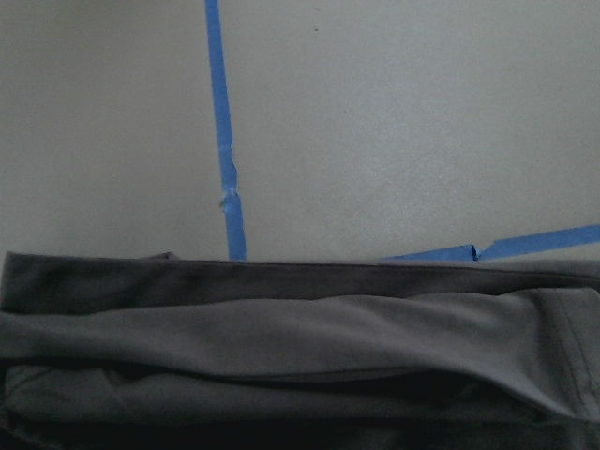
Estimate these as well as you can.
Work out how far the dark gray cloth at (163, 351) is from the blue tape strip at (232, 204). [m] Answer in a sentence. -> From the dark gray cloth at (163, 351) to the blue tape strip at (232, 204) it is 0.103 metres.
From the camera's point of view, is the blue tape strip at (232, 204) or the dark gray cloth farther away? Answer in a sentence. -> Comparing how far the dark gray cloth and the blue tape strip at (232, 204) are from the camera, the farther is the blue tape strip.
